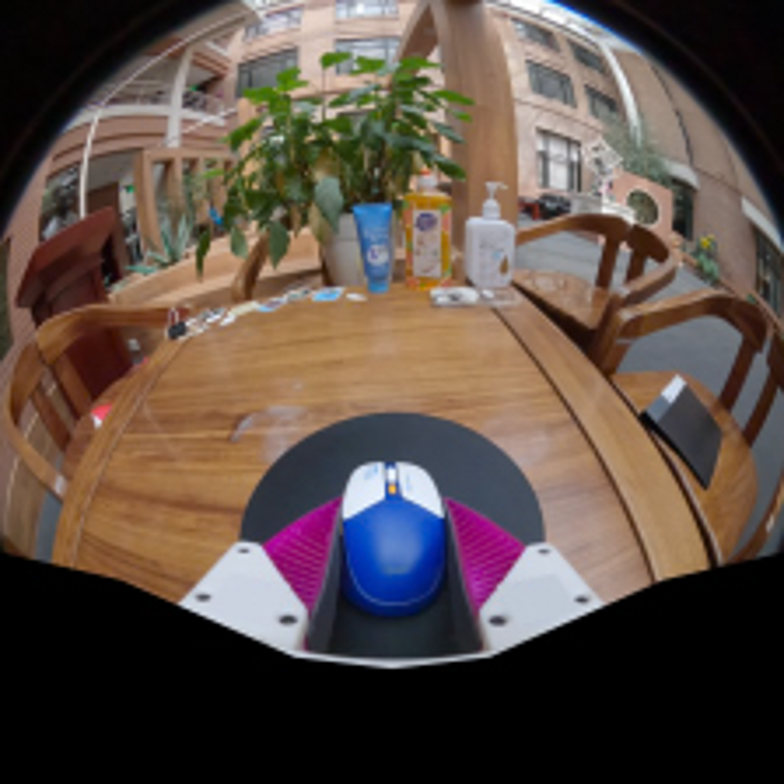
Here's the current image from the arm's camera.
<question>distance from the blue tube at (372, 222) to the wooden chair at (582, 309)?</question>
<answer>~0.745 meters</answer>
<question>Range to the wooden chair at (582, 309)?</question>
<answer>~0.824 meters</answer>
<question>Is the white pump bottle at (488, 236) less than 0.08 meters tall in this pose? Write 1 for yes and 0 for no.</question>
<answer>0</answer>
